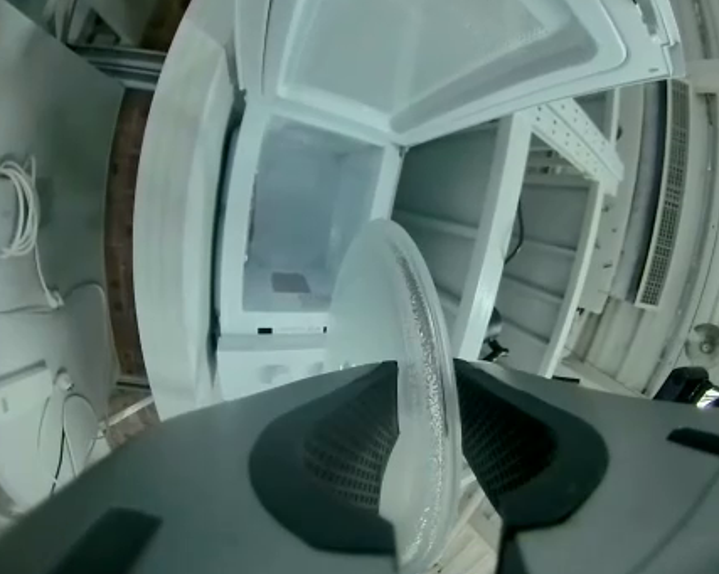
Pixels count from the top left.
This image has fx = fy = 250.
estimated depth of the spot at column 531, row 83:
12.3 cm
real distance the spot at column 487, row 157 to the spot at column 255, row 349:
49.4 cm
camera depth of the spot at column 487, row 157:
36.4 cm
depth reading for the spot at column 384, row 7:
10.8 cm
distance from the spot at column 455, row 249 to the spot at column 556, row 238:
42.1 cm
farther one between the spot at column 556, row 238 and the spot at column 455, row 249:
The spot at column 556, row 238
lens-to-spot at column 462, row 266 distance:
43.2 cm
